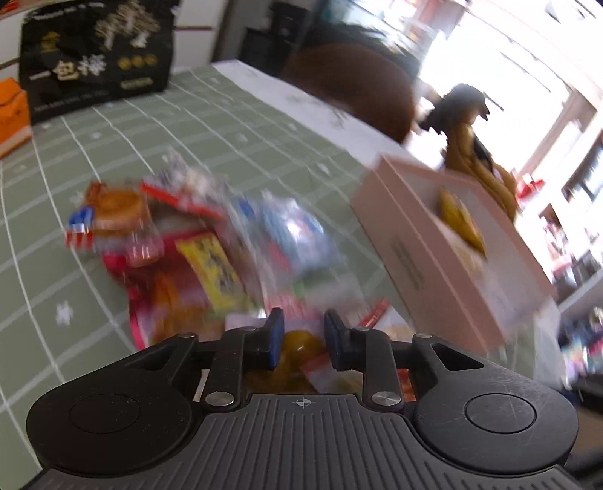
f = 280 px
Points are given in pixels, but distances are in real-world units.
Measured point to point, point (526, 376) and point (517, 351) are 3 cm apart.
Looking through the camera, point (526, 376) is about 22 cm away.
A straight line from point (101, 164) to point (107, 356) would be 18 cm long.
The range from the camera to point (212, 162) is 26 cm.
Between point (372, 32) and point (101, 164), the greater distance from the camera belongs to point (372, 32).
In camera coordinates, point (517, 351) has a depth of 24 cm.
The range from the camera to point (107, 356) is 12 cm.
